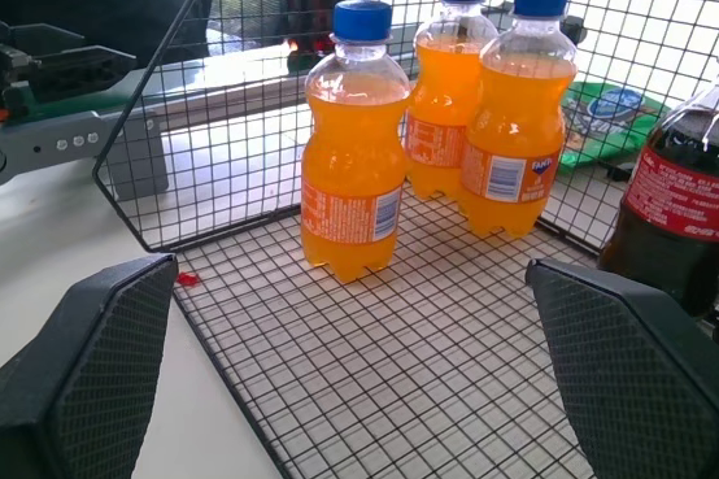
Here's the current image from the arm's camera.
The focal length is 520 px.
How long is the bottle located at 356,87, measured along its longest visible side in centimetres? 16.0 centimetres
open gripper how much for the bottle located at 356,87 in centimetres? 5.1 centimetres
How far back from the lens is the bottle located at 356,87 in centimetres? 26.9 centimetres
